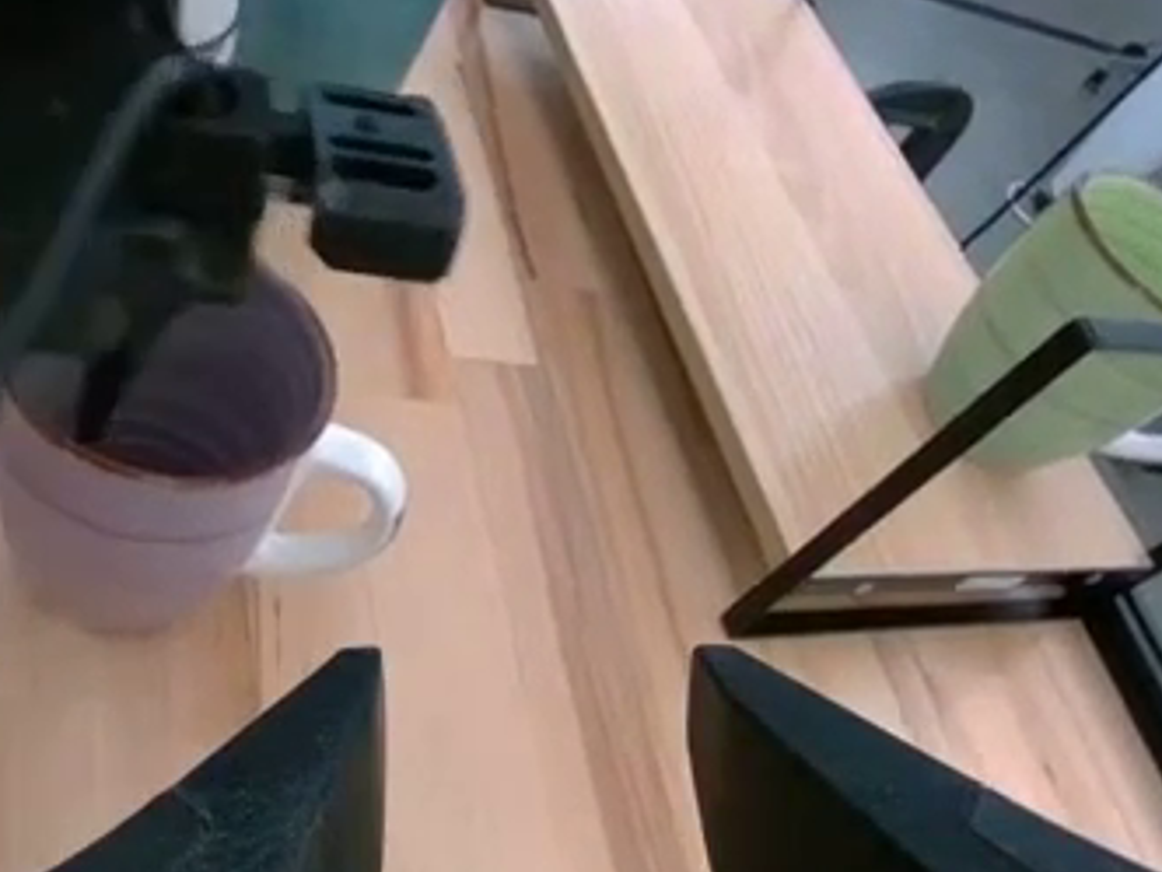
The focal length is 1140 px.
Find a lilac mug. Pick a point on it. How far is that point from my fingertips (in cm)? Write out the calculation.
Where the fingertips would meet: pixel (555, 688), depth ≈ 10.9 cm
Lilac mug: pixel (138, 509), depth ≈ 27.3 cm
Forward = object depth − fingertip depth = 27.3 − 10.9 = 16.4 cm
Right of the fingertips ≈ -8.5 cm
Down from the fingertips ≈ -1.5 cm
Straight-line distance = √(forward² + right² + down²) = √(16.4² + (-8.5)² + (-1.5)²) = 18.5 cm
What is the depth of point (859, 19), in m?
2.91
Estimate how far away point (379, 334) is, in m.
0.46
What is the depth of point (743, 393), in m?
0.45
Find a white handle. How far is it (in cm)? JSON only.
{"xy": [348, 453], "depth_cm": 30.4}
